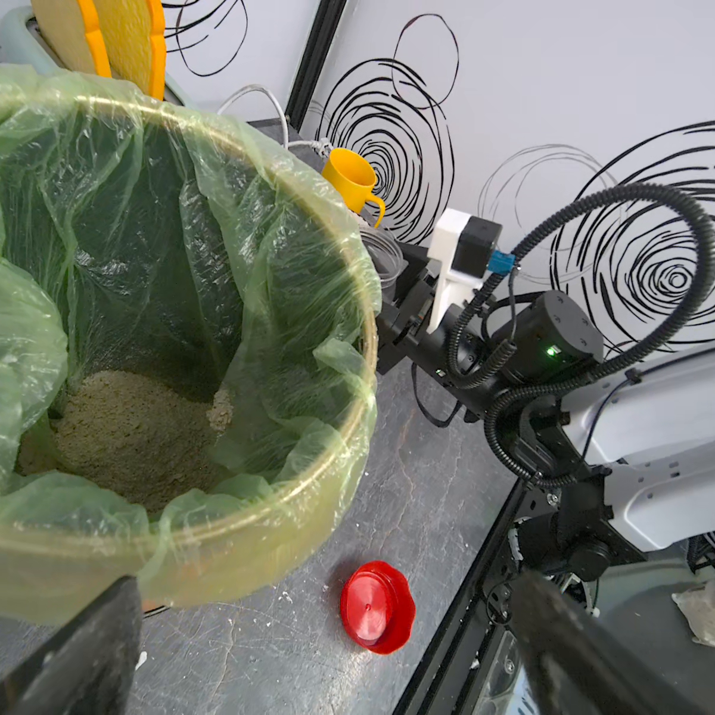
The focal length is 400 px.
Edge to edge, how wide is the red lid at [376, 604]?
7.5 centimetres.
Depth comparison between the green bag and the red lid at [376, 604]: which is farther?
The red lid.
